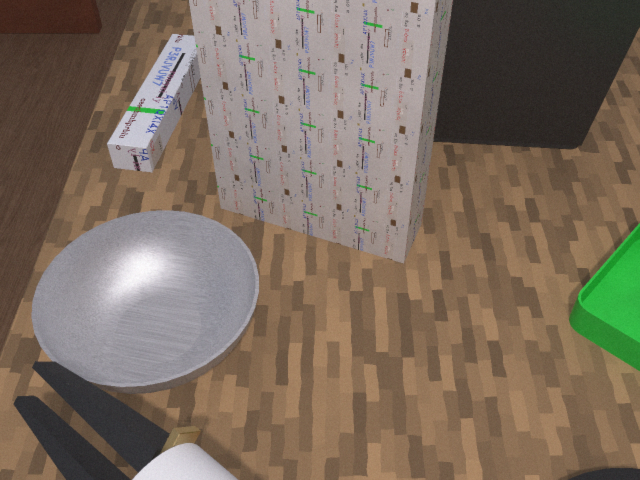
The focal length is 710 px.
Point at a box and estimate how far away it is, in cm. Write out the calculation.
Pixel: (156, 107)
Edges: (137, 93), (180, 115)
Apparent size = √((180 - 137)² + (115 - 93)²) = 48 px
Real size ≈ 5.2 cm
Distance = focal length × real size / apparent size = 710 × 5.2 / 48 = 76.9 cm
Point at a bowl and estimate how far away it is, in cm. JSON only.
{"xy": [146, 301], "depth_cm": 64.2}
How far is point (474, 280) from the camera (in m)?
0.66
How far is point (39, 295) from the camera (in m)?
0.58
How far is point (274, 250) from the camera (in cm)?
68.8
